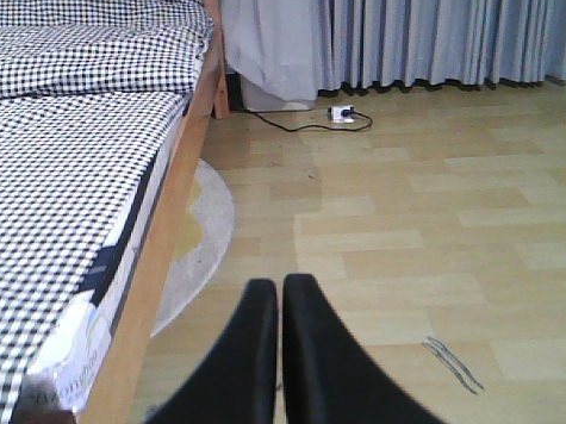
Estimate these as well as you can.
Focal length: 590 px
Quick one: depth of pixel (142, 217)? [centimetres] Roughly 113.0 centimetres.
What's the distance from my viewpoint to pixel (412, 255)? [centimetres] Approximately 172.2 centimetres.
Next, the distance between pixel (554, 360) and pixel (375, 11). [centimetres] Roughly 178.4 centimetres.
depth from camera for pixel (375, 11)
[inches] About 103.9 inches from the camera.
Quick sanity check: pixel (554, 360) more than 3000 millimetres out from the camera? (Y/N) N
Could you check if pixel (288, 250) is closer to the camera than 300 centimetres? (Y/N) Y
